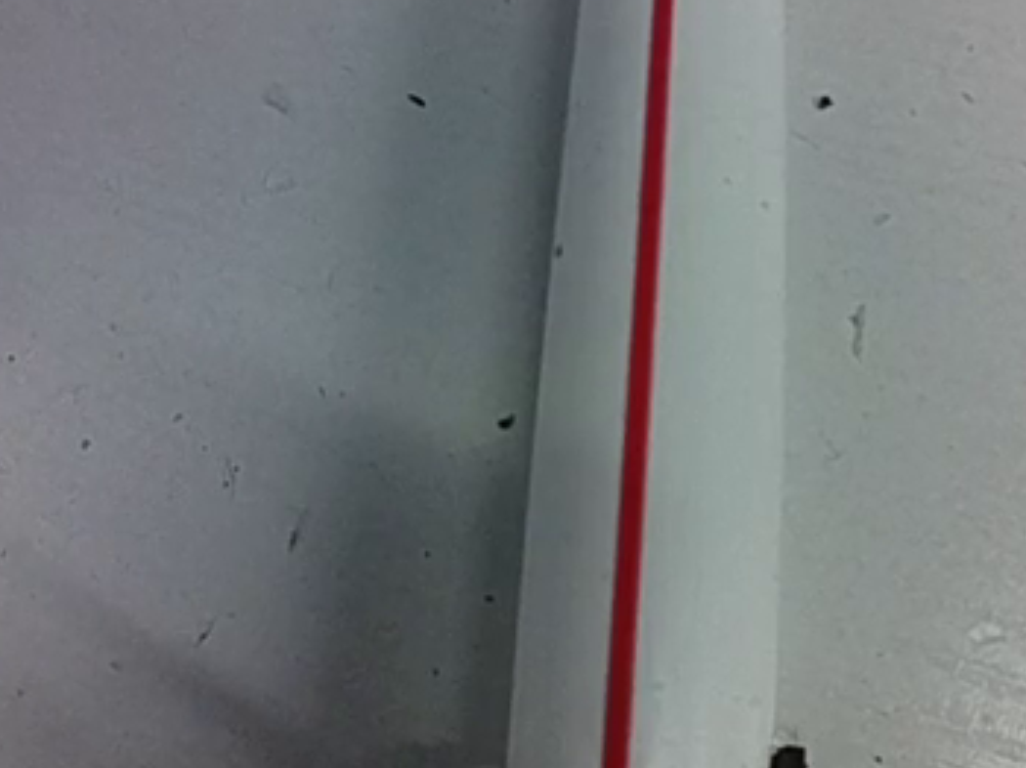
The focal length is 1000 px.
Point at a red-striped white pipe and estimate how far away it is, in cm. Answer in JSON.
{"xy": [643, 707], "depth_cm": 9.3}
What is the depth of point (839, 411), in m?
0.112
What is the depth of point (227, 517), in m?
0.119
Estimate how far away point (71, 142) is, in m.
0.149
